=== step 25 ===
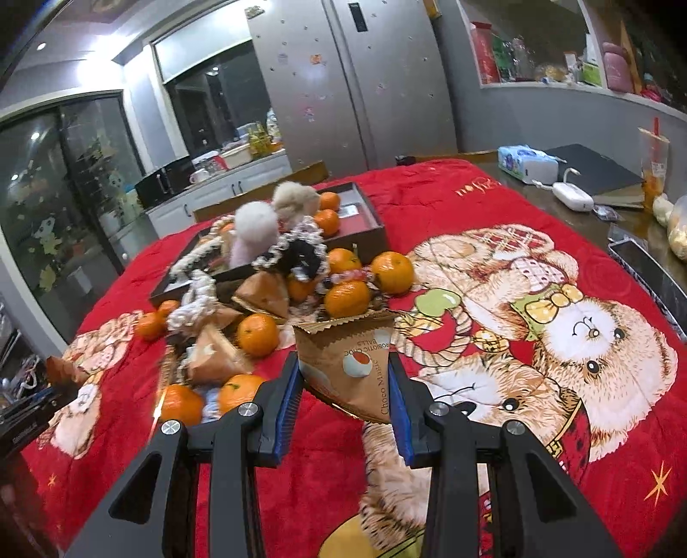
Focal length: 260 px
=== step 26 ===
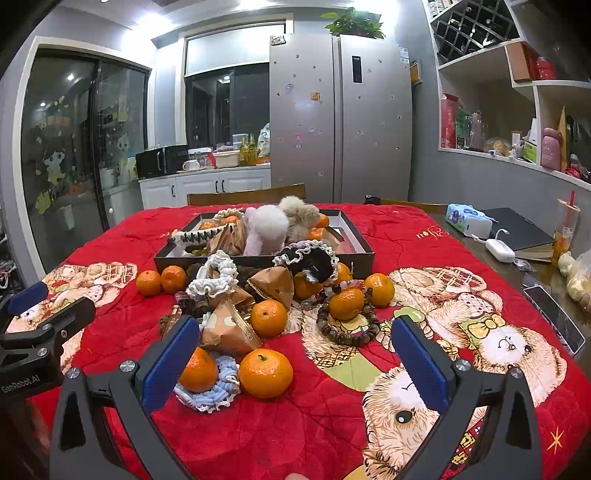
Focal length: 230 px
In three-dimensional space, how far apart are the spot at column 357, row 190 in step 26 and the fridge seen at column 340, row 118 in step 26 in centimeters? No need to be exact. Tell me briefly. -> Around 47 centimetres, point to point.
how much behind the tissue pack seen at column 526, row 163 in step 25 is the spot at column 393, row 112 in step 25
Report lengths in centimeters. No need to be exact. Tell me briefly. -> It's 69 centimetres farther away.
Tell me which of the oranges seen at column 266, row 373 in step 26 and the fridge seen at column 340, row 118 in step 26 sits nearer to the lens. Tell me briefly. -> Going with the oranges.
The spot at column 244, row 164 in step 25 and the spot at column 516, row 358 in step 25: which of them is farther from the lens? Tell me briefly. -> It's the spot at column 244, row 164 in step 25.
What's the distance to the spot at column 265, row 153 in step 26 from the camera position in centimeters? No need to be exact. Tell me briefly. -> About 180 centimetres from the camera.
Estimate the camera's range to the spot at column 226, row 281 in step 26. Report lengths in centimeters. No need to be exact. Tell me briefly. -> About 21 centimetres.
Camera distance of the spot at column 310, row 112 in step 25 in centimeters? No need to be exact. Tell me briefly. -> The spot at column 310, row 112 in step 25 sits about 108 centimetres away.
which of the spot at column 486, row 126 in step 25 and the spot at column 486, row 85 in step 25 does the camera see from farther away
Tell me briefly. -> The spot at column 486, row 126 in step 25 lies farther out.
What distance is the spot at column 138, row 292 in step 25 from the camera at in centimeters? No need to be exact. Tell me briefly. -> Close to 41 centimetres.
